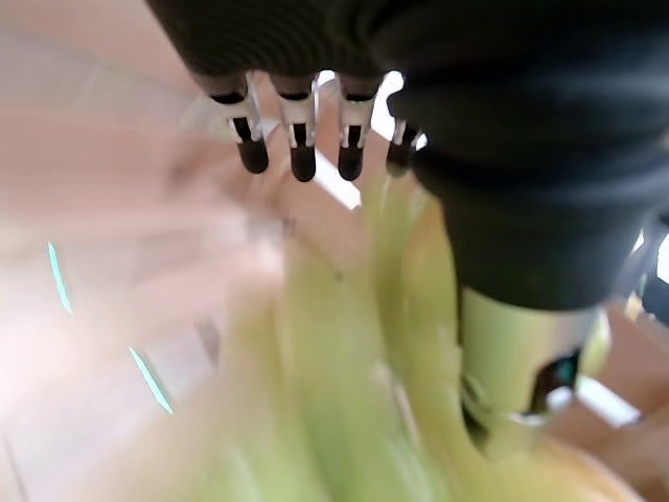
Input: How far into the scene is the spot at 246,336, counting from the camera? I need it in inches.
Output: The spot at 246,336 is at a depth of 6.9 inches.
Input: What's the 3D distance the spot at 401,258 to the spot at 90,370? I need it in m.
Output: In the real scene, the spot at 401,258 and the spot at 90,370 are separated by 0.147 metres, point to point.
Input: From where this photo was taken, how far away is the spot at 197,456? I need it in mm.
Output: From the viewpoint of this photo, the spot at 197,456 is 135 millimetres away.
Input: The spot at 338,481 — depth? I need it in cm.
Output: From the lens, the spot at 338,481 is about 13.0 centimetres away.
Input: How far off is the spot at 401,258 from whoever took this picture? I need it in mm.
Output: In camera coordinates, the spot at 401,258 has a depth of 137 millimetres.
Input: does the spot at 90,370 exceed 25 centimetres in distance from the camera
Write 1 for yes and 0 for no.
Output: 0
